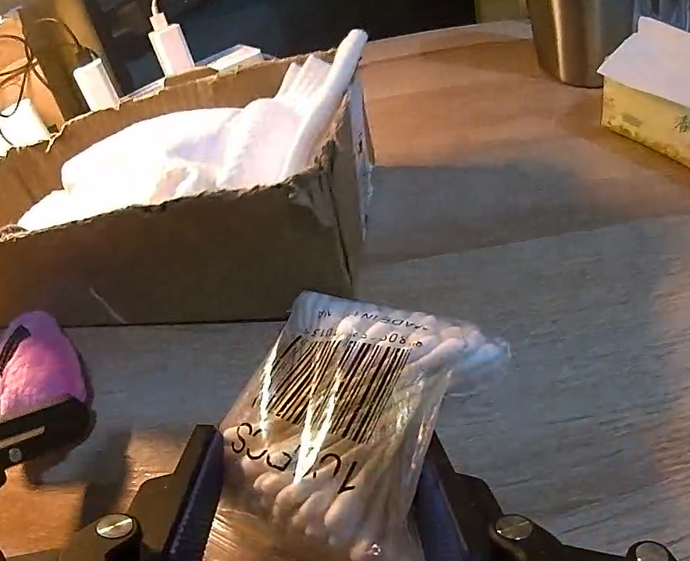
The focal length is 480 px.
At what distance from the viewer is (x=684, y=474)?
11.0cm

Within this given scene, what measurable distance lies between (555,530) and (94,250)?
0.18m

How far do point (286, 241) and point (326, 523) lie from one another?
0.09m

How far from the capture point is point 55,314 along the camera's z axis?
212 mm

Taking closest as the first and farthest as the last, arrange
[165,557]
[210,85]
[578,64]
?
[165,557]
[210,85]
[578,64]

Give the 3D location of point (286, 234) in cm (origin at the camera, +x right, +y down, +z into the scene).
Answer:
(-1.9, -1.5, 15.4)

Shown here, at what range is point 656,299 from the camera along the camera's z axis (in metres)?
0.16

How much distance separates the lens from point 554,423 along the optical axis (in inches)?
5.33

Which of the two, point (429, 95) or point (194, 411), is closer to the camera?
point (194, 411)

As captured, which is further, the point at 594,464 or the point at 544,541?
the point at 594,464

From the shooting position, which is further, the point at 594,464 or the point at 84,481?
the point at 84,481

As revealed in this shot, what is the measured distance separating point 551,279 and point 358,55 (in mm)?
117

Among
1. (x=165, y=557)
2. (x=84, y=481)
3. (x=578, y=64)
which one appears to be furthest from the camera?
(x=578, y=64)

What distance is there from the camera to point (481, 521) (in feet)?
0.25

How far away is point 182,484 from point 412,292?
12.4cm

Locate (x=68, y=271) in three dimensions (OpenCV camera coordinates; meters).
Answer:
(-0.116, -0.005, 0.179)

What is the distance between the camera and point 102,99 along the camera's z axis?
37.8cm

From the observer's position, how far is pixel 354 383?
0.377ft

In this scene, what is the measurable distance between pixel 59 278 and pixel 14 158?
176 millimetres

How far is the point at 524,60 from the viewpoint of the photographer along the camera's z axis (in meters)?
0.35

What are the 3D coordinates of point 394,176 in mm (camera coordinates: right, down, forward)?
(27, -56, 254)

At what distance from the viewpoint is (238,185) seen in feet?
0.59

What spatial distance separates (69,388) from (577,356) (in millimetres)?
192
